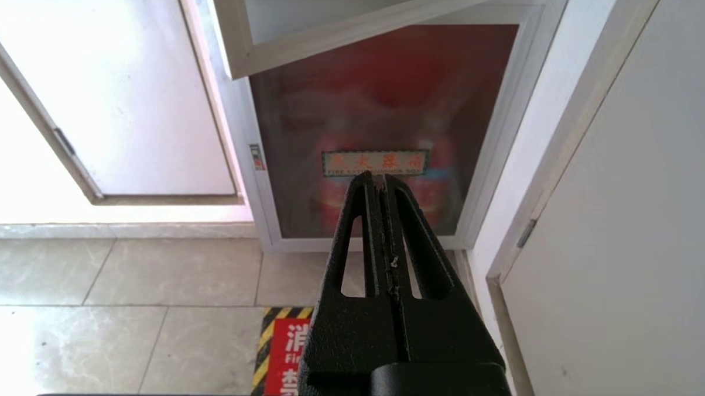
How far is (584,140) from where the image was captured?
735mm

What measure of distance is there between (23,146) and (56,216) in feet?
1.143

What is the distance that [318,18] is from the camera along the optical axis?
0.481 meters

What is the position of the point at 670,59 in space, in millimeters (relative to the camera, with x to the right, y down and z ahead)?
(448, -196, 538)

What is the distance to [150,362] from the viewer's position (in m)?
1.184

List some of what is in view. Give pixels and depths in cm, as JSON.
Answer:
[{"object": "red label", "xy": [375, 162], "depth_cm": 102.2}]

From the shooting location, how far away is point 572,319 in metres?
0.778

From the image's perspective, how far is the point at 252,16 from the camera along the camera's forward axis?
0.427m

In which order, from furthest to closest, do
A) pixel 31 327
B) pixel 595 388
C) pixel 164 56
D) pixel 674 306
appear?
pixel 31 327, pixel 164 56, pixel 595 388, pixel 674 306

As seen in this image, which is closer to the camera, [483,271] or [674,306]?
[674,306]

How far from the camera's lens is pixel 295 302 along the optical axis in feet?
4.364

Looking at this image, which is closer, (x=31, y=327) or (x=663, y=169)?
(x=663, y=169)

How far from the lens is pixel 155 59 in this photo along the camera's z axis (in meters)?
1.026

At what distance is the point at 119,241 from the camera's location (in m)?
1.505

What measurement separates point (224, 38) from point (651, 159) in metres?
0.625

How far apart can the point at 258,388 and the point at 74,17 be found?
112.8 cm

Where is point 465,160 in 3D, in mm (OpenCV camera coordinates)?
(301, -101, 1020)

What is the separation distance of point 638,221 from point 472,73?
0.434m
